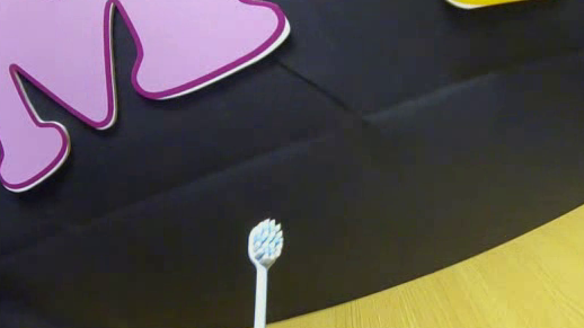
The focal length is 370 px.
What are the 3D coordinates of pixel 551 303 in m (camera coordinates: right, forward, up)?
(0.241, 0.242, -0.131)

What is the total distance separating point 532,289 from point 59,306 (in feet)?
1.99

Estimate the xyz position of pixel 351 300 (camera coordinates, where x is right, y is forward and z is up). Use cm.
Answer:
(7.6, 40.9, -18.6)

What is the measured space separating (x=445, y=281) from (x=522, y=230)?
0.12 metres

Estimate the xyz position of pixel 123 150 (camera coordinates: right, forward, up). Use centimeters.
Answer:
(-16.7, 33.4, 1.8)

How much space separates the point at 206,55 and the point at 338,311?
34.9cm

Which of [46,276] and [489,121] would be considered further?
[46,276]

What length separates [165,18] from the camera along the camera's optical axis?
296 mm

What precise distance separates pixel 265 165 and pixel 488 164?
0.767ft

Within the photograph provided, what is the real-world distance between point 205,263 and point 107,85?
24.2cm

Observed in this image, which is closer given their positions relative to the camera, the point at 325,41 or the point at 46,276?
the point at 325,41

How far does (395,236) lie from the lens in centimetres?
37.4

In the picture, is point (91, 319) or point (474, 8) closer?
point (474, 8)

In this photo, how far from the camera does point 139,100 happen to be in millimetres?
319

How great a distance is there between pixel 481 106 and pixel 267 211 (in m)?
0.25

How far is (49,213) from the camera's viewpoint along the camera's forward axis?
355mm

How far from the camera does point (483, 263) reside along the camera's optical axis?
1.181 ft

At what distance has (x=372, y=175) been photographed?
350 millimetres

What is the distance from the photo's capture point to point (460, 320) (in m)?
0.29

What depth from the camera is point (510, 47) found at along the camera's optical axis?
0.31 metres

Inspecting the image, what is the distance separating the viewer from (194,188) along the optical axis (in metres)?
0.35

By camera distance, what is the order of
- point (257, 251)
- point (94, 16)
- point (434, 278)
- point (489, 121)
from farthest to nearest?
point (434, 278) → point (489, 121) → point (94, 16) → point (257, 251)

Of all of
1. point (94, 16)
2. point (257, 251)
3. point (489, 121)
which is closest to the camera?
point (257, 251)
